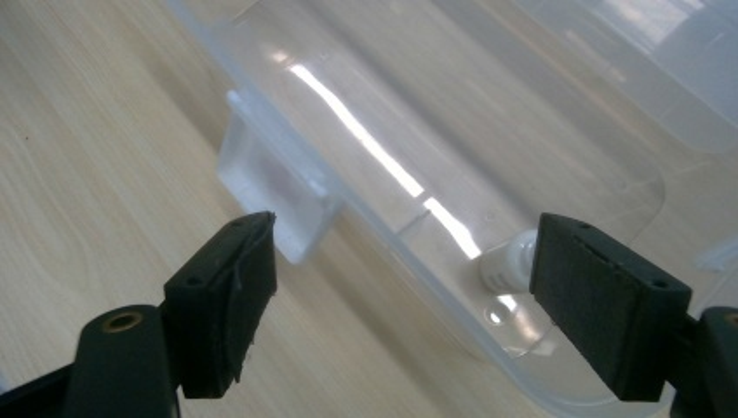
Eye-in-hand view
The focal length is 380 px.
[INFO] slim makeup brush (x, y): Not in frame.
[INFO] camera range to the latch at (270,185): 186 mm.
